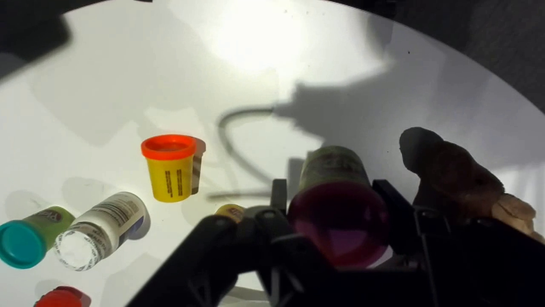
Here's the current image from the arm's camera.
### At what distance from the camera does the brown plush animal at (454, 179) appear, in cm?
27.3

### How far does the orange-lidded yellow tub at (170, 181) lie from the point of view of this shot, in cm?
29.7

### please estimate depth for the spot at pixel (445, 58)
In cm, please.
28.3

### Camera-to-spot at pixel (259, 114) range, in cm?
31.3

